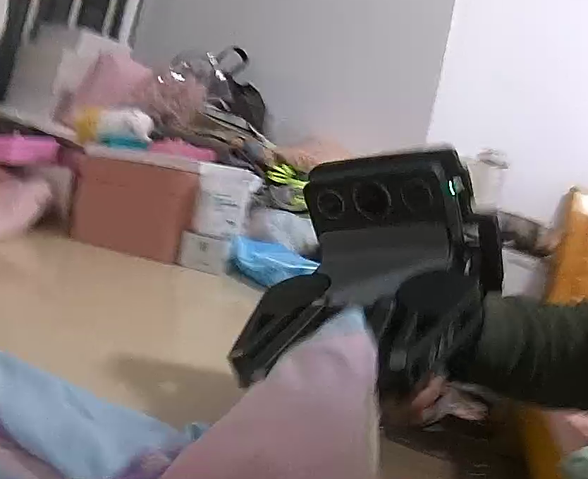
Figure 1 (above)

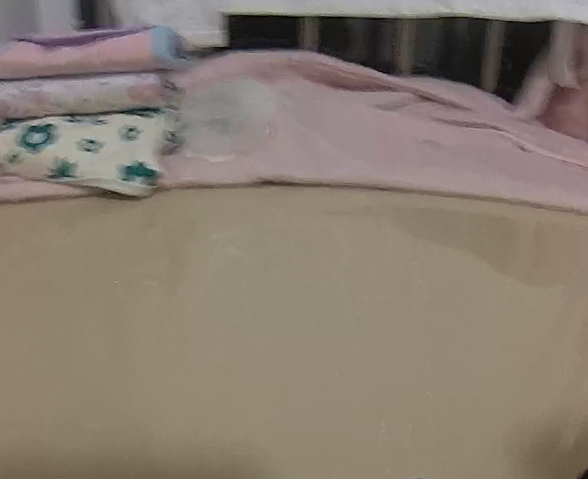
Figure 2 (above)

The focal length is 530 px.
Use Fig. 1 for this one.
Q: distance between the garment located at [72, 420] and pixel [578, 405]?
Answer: ~15.3 in
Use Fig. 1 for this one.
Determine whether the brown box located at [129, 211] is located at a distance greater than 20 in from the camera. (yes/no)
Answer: Yes
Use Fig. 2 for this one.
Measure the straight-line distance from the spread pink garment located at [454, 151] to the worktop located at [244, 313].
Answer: About 13.2 in apart.
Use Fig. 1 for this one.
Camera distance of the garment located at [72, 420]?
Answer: 9.7 in.
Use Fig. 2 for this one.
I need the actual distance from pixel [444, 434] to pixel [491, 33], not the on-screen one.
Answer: Looks like 26.5 in.
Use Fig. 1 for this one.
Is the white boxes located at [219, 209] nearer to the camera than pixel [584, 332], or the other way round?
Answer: Going with pixel [584, 332].
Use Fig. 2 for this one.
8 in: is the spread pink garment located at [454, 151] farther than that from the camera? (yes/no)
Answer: Yes
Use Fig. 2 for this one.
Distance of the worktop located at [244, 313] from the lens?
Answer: Somewhere near 9.6 in.
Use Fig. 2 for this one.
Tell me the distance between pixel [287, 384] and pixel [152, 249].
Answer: 5.4 in or so.
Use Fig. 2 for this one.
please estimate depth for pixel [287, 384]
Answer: Somewhere near 7.8 in.
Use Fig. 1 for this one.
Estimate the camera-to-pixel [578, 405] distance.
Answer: 15.0 in from the camera.
